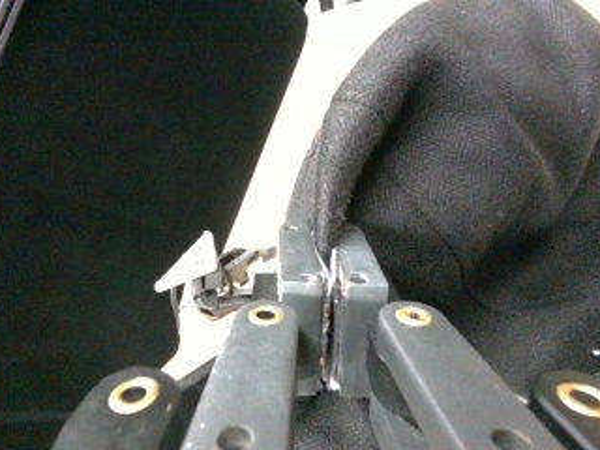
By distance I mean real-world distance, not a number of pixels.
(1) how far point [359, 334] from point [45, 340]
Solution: Roughly 57.0 inches
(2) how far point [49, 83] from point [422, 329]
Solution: Roughly 49.3 inches
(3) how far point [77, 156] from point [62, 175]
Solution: Roughly 2.7 inches
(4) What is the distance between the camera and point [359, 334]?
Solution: Roughly 3.2 inches
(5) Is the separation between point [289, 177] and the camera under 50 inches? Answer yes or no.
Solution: Yes
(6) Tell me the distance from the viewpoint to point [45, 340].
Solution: Roughly 48.6 inches
